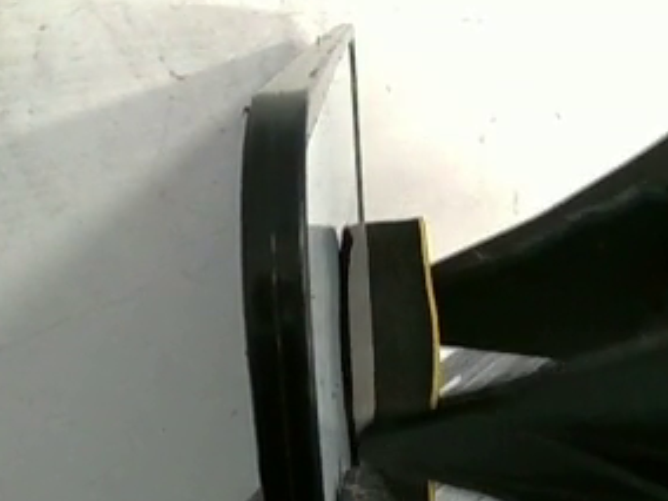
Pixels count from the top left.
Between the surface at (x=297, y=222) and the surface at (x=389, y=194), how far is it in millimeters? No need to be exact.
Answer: 339
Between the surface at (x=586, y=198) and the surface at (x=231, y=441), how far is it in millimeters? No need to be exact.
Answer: 194
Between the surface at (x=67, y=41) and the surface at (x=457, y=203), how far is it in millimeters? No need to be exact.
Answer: 233
